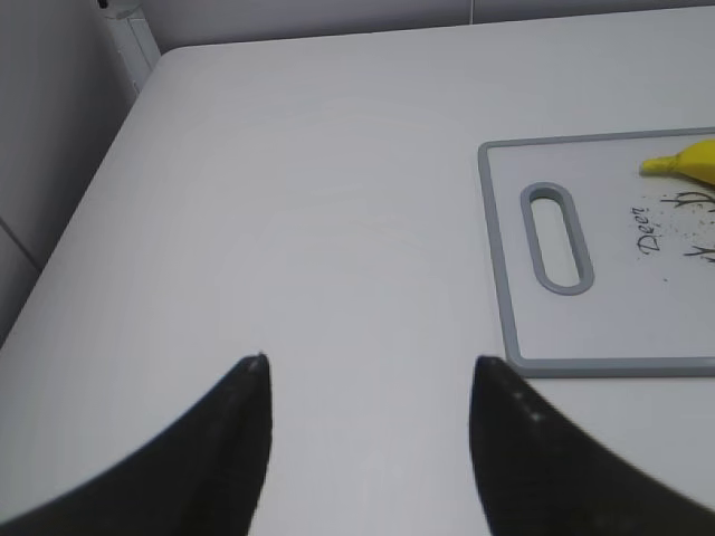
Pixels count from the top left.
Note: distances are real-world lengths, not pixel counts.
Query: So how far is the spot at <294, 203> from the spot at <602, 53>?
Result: 0.357 m
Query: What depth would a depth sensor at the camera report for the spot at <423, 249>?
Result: 0.425 m
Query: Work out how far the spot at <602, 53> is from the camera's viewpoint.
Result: 0.566 m
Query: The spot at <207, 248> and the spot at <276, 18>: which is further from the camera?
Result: The spot at <276, 18>
